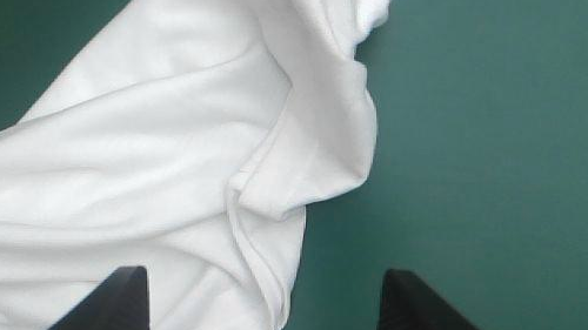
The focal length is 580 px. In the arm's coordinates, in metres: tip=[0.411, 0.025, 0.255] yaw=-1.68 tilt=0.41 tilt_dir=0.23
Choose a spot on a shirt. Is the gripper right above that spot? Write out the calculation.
Shirt: pixel (153, 161)
Going straight down, the gripper lands at: (307, 229)
Gap right in the image ≈ -0.081 m
Gap up in the image ≈ 0.033 m
Image right, in the arm's axes = (cos(yaw), sin(yaw)) = (cos(-1.68), sin(-1.68)) = (-0.109, -0.994)
Image up, in the arm's axes = (-sin(yaw), cos(yaw)) = (0.994, -0.109)
Move = gap right × image right + gap up × image up = -0.081 × (-0.109, -0.994) + 0.033 × (0.994, -0.109) = (0.042, 0.077) m
Target = tip + move = (0.411, 0.025) + (0.042, 0.077) = (0.453, 0.102) m
Distance to move = √(0.042² + 0.077²) = 0.088 m
Lined up (within 0.02 m)? 0.088 ≥ 0.02, so no
